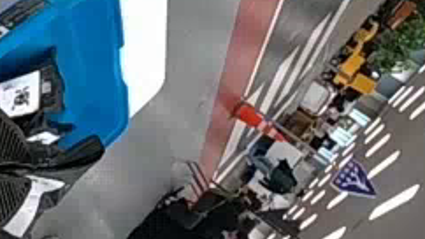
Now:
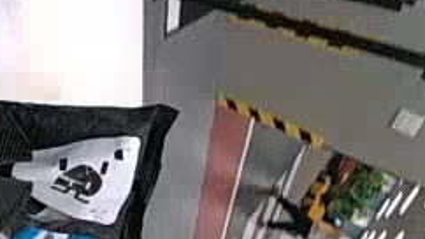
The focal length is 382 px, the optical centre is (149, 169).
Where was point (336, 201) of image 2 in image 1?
[379, 51]
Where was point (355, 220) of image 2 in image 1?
[395, 72]
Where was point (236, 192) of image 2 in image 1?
[271, 33]
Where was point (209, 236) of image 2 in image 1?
[236, 80]
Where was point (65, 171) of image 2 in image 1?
out of view
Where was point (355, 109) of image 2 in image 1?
out of view
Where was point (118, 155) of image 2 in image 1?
out of view
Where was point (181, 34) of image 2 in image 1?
out of view
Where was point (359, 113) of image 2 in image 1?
out of view
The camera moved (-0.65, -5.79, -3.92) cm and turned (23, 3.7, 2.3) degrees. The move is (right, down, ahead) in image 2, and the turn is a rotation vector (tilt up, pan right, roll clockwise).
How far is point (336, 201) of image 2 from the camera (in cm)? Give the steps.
In image 1: (379, 51)
Lens distortion: small
Without the rotation = (379, 51) rotated by (-23, -3.7, -2.3) degrees = (336, 201)
Shift in x = 336 - 336 = 0 px, too small to triangulate
Estimated depth ≈ 994.0 cm
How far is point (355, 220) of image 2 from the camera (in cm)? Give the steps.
In image 1: (395, 72)
Lens distortion: small
Without the rotation = (395, 72) rotated by (-23, -3.7, -2.3) degrees = (355, 220)
Shift in x = 355 - 355 = 0 px, too small to triangulate
Estimated depth ≈ 966.6 cm
